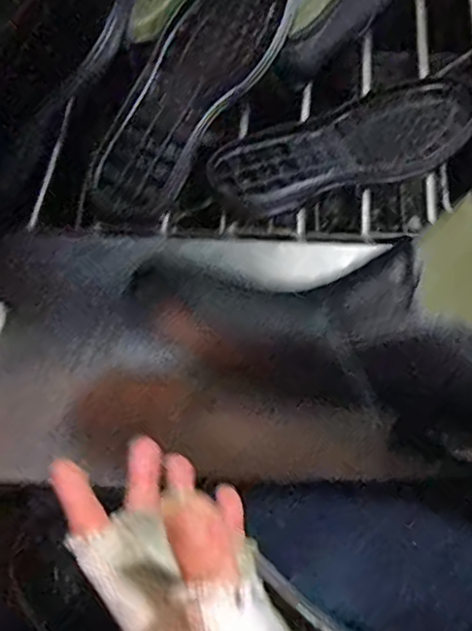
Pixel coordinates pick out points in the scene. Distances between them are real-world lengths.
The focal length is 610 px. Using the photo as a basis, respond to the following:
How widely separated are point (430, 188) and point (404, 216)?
42mm

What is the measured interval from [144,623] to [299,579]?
153 millimetres

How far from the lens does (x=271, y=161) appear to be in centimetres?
60.4

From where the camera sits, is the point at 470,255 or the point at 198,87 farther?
the point at 198,87

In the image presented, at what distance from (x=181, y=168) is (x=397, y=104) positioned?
0.790 feet

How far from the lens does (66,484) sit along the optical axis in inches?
12.07

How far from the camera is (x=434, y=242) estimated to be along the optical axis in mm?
320

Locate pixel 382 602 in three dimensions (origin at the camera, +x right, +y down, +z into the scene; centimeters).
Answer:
(9.3, 18.2, 38.1)

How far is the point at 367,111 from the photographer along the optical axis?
0.638 meters

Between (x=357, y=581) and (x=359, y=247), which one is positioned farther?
(x=359, y=247)

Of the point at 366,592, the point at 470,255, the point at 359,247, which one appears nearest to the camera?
the point at 470,255

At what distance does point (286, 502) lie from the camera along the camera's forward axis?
426 millimetres

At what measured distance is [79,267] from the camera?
538 mm

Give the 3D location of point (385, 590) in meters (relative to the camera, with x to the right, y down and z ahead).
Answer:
(0.096, 0.177, 0.386)

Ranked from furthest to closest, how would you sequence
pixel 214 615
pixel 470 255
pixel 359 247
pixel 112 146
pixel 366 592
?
pixel 112 146 → pixel 359 247 → pixel 366 592 → pixel 470 255 → pixel 214 615

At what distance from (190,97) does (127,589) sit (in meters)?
0.460

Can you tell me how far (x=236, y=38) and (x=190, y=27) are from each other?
0.044m

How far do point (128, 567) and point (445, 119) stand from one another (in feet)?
1.762

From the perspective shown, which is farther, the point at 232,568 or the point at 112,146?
the point at 112,146

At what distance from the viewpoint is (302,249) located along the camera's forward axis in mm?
550

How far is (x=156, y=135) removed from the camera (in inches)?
23.55

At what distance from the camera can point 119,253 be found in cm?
54.3

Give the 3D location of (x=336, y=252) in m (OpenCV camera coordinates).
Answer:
(0.091, -0.057, 0.545)
